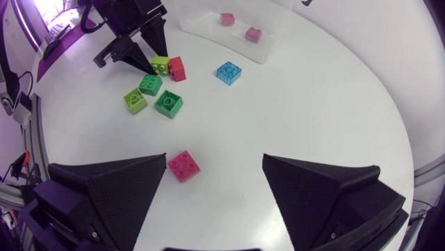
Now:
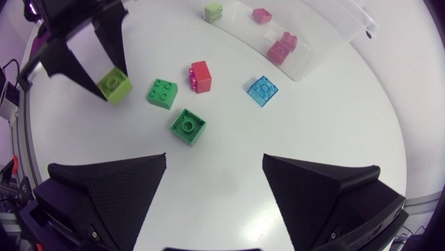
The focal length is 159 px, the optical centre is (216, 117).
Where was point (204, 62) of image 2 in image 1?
[179, 57]
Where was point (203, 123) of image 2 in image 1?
[178, 97]
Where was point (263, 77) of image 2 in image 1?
[227, 62]
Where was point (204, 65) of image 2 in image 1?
[178, 59]
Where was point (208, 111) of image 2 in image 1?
[185, 93]
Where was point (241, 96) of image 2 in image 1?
[211, 80]
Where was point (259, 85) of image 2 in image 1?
[224, 68]
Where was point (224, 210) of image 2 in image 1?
[200, 171]
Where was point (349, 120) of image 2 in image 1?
[324, 92]
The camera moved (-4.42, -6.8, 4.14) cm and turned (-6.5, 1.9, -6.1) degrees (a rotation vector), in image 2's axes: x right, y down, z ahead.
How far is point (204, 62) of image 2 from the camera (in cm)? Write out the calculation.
Match in image 1: (179, 57)
Lens distortion: too large to triangulate
Estimated depth ≈ 20.3 cm
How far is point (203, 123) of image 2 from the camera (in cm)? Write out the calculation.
Match in image 1: (178, 97)
Lens distortion: small
Corrected for the turn = (178, 97) rotated by (6.5, -1.9, 6.1) degrees = (175, 74)
Parallax in y = 74 − 123 = -49 px
Pixels from centre = 74 − 117 = -43 px
Depth = (focal length × move down − pixels from centre × move ahead) ÷ parallax = (159 × (-6.8) − (-43) × 4.14) ÷ (-49) = (-1081.2 − (-178.02)) ÷ (-49) = -903.18 ÷ (-49) = 18.4 cm
